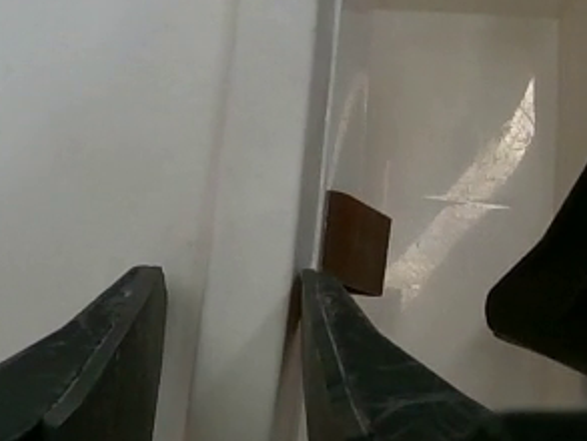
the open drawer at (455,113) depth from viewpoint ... 12 inches
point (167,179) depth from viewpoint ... 6 inches
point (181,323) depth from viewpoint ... 6 inches
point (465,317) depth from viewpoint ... 12 inches
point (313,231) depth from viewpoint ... 6 inches
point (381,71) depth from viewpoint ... 13 inches
